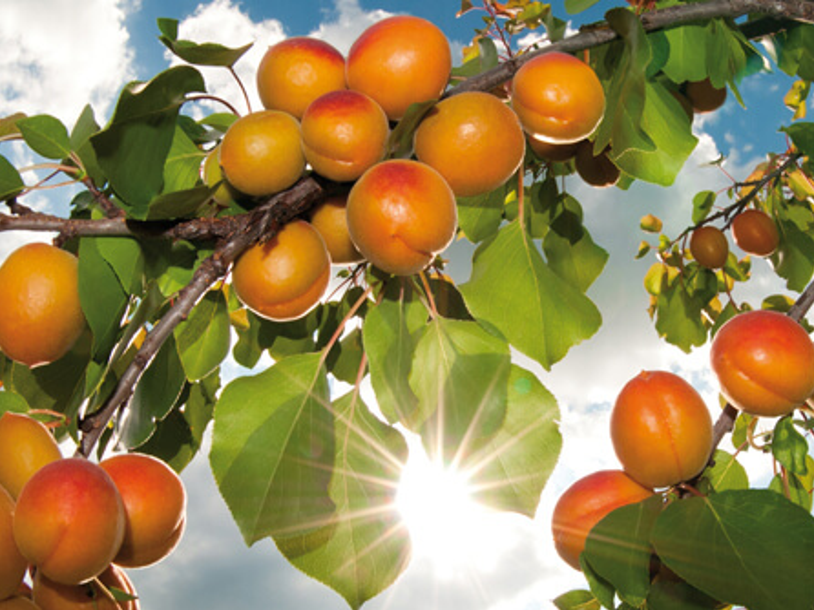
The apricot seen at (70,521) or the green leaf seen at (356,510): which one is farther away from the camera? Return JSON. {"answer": "green leaf"}
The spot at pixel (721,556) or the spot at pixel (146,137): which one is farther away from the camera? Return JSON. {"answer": "spot at pixel (146,137)"}
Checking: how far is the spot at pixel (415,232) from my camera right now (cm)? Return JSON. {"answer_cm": 37.4}
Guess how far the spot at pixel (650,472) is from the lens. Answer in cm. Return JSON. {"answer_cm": 38.6}
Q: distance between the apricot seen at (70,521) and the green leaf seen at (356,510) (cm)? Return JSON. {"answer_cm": 11.5}
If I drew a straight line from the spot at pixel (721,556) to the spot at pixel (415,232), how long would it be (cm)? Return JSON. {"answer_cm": 16.2}
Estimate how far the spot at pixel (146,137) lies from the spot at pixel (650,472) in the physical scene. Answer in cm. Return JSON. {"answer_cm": 24.1}
